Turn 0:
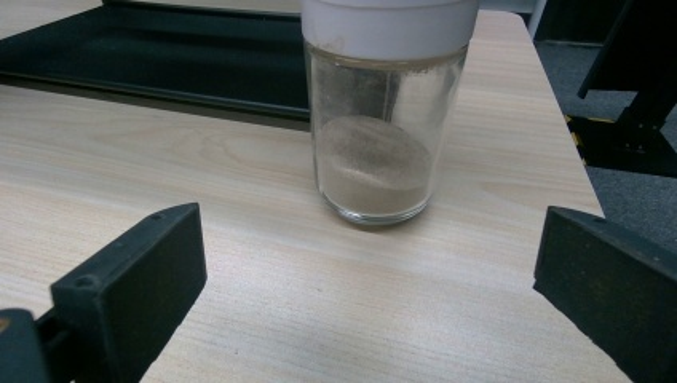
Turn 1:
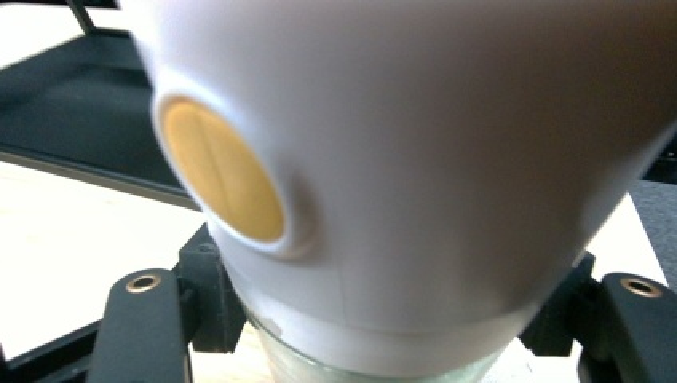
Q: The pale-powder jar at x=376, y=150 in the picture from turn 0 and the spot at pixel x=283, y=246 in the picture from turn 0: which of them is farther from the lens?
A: spot at pixel x=283, y=246 in the picture from turn 0
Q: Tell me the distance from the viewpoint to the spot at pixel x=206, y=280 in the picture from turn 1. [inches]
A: 3.0
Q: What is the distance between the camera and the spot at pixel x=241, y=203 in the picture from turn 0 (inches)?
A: 8.1
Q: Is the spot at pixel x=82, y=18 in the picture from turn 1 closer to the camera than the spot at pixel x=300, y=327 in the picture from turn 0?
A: No
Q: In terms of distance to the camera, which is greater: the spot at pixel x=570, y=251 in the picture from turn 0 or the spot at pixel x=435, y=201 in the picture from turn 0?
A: spot at pixel x=435, y=201 in the picture from turn 0
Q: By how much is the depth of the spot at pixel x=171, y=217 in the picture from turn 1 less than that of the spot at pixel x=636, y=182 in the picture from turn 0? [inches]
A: 39.4
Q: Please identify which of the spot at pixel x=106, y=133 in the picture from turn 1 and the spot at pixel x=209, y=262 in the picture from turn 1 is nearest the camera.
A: spot at pixel x=209, y=262 in the picture from turn 1
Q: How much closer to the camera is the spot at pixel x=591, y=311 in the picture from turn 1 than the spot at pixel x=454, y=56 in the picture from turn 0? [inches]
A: 2.7
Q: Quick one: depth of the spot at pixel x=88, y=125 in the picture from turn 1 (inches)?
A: 10.7
